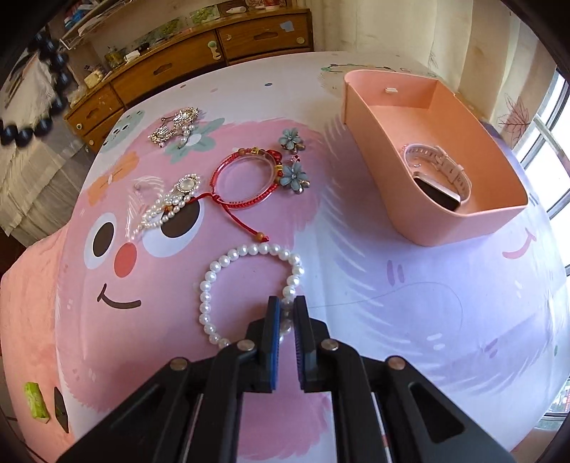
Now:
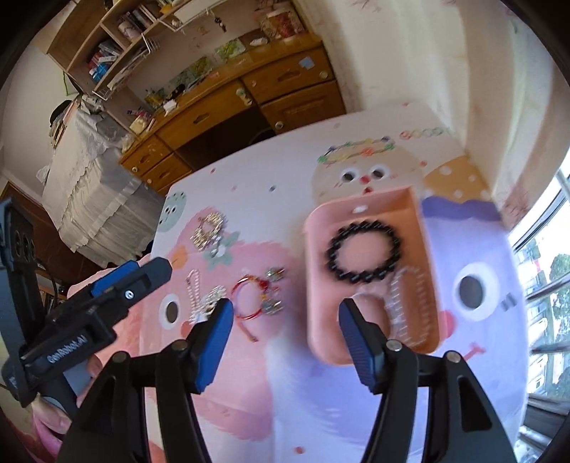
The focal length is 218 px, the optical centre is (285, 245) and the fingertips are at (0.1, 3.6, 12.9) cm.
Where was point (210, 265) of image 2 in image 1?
[175, 158]
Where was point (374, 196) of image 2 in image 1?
[404, 78]
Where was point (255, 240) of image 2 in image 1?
[251, 120]
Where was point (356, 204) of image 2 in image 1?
[387, 84]
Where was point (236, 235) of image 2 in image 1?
[220, 121]
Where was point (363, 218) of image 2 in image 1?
[392, 104]
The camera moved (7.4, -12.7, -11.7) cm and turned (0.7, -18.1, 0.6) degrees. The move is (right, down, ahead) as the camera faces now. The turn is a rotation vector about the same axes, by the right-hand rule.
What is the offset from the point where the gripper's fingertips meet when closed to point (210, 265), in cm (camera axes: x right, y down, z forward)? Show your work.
In image 1: (175, 158)
Lens distortion: too large to triangulate
Estimated depth ≈ 35.1 cm
Right of the camera ≈ -12.8 cm
Down from the camera ≈ 3.4 cm
Offset = (right, down, depth) − fingertips = (-12.8, 3.4, 35.1) − (0.1, 3.6, 12.9) = (-12.9, -0.2, 22.2) cm
Is that point where the fingertips would close? no
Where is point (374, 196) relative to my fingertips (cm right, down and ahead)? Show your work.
In image 1: (404, 78)
Lens distortion: too large to triangulate
Estimated depth ≈ 22.7 cm
Right of the camera ≈ 10.0 cm
Down from the camera ≈ -5.5 cm
Offset = (right, down, depth) − fingertips = (10.0, -5.5, 22.7) − (0.1, 3.6, 12.9) = (9.9, -9.1, 9.8) cm
Is that point where the fingertips would close? no
